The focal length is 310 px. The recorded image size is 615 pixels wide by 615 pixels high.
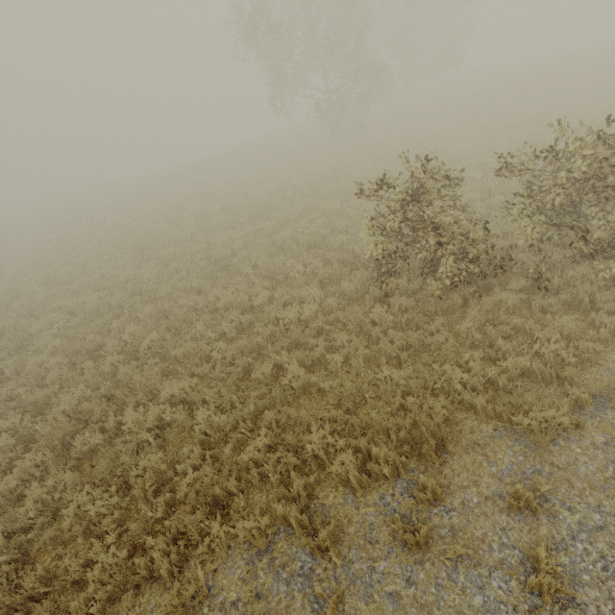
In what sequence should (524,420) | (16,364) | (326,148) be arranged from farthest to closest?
(326,148), (16,364), (524,420)

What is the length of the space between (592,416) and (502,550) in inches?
90.0

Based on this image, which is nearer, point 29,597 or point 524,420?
point 524,420

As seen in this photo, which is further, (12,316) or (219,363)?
(12,316)

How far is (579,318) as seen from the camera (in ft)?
18.9

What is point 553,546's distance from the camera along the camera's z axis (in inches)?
130

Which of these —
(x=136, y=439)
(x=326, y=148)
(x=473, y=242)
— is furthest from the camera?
(x=326, y=148)

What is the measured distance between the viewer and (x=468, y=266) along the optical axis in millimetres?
6316

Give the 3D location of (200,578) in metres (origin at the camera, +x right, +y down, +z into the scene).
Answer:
(-1.38, 3.48, 3.96)

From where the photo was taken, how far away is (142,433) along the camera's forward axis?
5980 millimetres

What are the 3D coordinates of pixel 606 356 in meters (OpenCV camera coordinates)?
(4.83, 0.80, 4.96)

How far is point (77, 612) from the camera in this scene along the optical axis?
12.8ft

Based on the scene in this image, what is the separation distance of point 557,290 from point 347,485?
5.77 metres

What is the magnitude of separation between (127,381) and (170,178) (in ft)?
101

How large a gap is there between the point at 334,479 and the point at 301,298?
185 inches

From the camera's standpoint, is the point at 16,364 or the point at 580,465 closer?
the point at 580,465

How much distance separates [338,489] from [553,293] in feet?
19.0

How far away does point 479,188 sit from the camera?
33.8ft

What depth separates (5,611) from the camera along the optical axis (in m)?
4.20

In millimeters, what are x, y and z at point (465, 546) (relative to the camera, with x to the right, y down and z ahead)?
(1742, 2632, 3389)

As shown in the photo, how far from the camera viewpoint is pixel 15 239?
86.6 ft

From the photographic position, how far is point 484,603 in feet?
10.2
